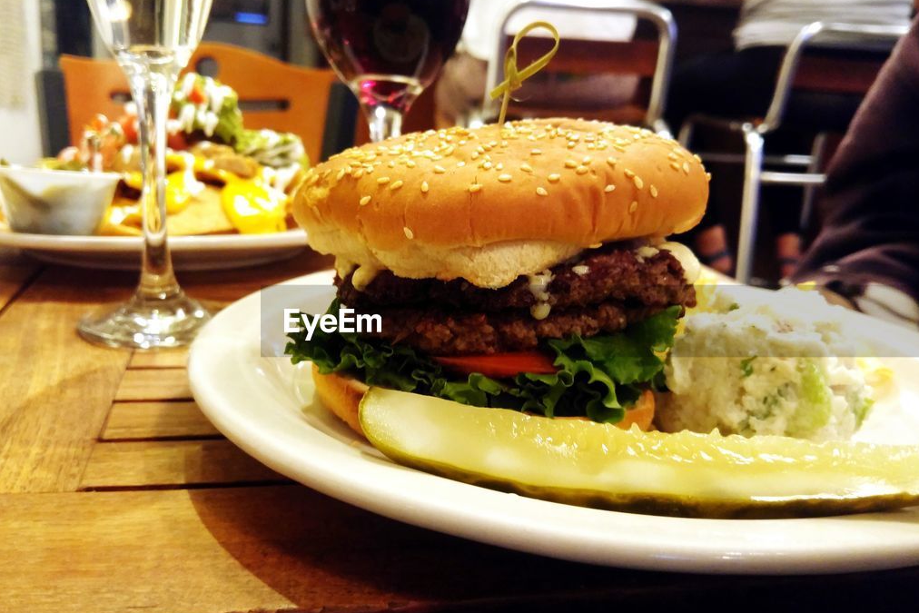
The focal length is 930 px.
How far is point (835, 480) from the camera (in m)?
0.207
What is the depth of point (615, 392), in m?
0.271
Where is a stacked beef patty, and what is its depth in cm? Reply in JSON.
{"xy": [523, 301], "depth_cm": 28.0}
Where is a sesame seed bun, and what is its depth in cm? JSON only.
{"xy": [497, 199], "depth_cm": 26.1}
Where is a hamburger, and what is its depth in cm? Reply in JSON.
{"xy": [506, 265], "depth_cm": 27.3}
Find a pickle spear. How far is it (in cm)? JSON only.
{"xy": [660, 462], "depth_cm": 21.4}
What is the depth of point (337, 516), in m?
0.216
